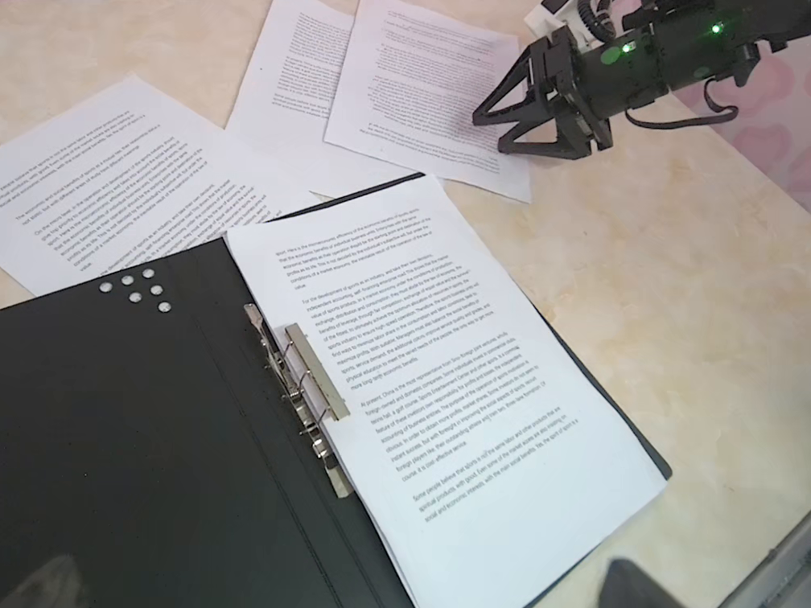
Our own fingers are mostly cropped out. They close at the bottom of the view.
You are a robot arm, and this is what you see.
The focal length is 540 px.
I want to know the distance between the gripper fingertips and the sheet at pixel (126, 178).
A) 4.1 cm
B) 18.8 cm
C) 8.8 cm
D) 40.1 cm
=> D
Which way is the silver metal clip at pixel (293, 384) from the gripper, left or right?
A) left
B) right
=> A
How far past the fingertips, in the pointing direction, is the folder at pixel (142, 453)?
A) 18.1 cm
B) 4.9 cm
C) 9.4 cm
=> A
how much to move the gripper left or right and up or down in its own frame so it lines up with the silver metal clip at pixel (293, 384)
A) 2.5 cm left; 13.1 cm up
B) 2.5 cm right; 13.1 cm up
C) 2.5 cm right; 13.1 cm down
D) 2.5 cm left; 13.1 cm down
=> D
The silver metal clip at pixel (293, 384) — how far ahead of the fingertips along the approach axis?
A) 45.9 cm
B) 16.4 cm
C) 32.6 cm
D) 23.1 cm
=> D
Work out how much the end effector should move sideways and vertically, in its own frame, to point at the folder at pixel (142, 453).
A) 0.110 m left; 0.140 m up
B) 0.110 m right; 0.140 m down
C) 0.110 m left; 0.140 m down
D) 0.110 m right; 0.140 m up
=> C
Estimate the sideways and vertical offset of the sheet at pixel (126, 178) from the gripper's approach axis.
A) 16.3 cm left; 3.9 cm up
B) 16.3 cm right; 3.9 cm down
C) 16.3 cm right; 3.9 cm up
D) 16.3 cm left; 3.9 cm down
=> D
